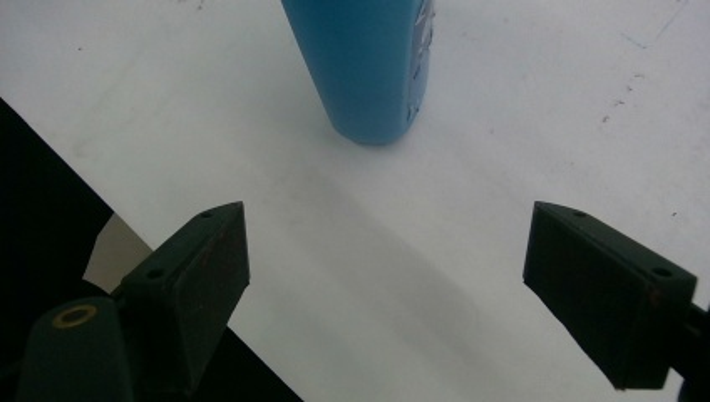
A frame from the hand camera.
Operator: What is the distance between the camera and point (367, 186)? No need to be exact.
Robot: approx. 0.19 m
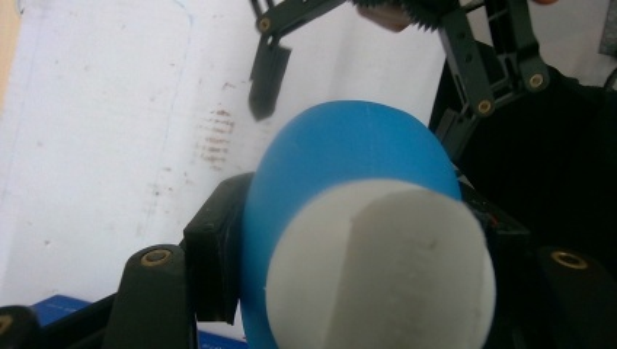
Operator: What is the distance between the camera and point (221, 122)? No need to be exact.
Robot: approx. 0.38 m
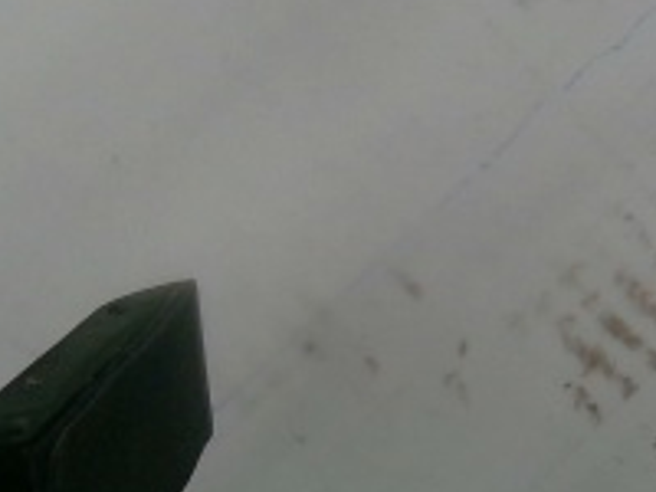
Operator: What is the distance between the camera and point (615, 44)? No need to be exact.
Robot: approx. 0.19 m
